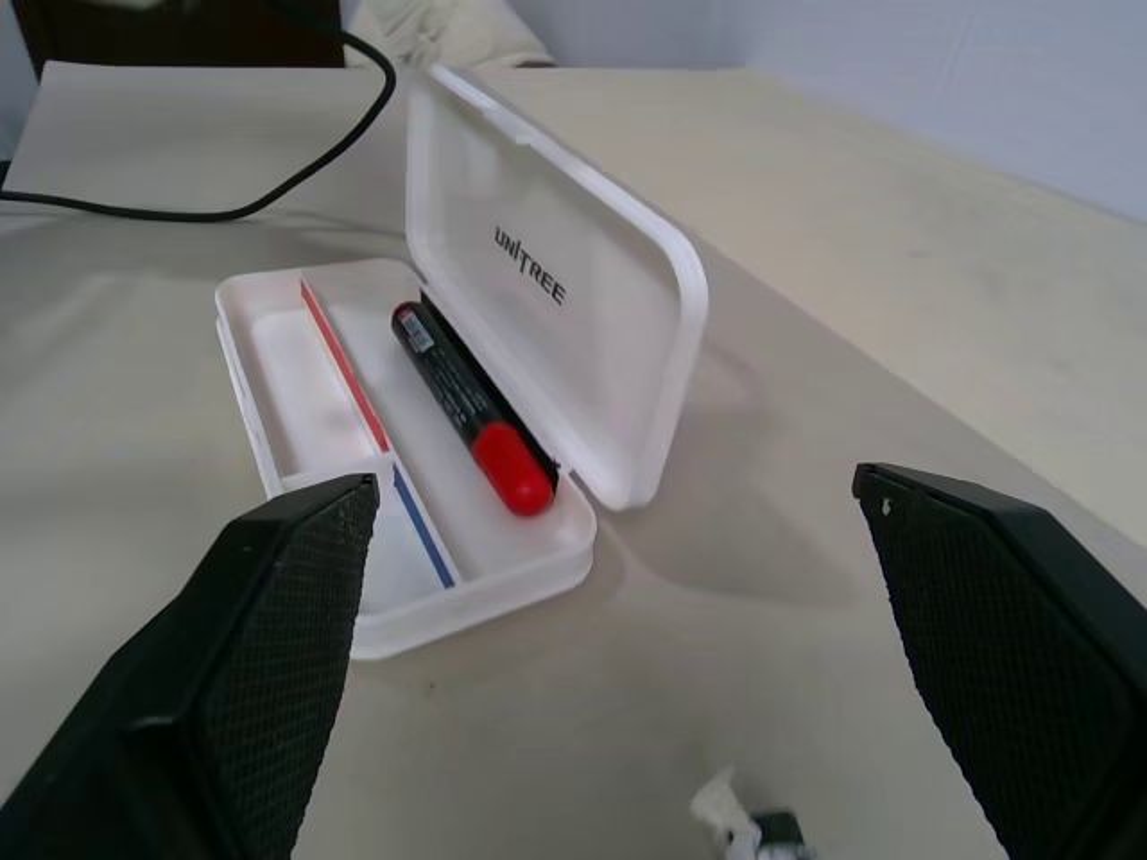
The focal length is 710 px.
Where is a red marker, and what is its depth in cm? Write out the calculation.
Pixel: (499, 452)
Endpoints: (452, 421), (489, 395)
Apparent size = √((489 − 452)² + (421 − 395)²) = 45 px
Physical size ≈ 1.5 cm
Depth = focal length × physical size ÷ apparent size = 710 × 1.5 ÷ 45 = 23.7 cm
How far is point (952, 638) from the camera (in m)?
0.078
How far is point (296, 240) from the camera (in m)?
0.362
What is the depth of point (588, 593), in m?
0.203
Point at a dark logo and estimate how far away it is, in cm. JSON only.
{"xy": [511, 246], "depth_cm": 23.4}
